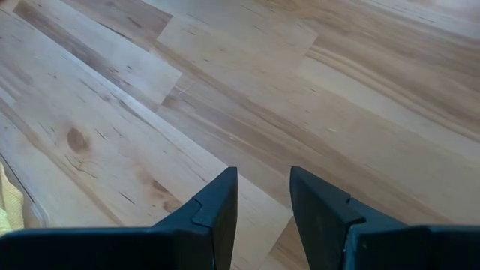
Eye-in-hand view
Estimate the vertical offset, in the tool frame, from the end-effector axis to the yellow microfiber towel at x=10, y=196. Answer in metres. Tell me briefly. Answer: The gripper should go 0.079 metres down.
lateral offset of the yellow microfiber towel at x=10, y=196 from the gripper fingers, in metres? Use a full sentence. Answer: The left/right displacement of the yellow microfiber towel at x=10, y=196 relative to the tool tip is 0.233 metres left.
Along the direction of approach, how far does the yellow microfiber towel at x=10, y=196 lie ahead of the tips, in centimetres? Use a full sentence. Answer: In the pointing direction, the distance still to close between the jaws and the yellow microfiber towel at x=10, y=196 is 9.9 centimetres.
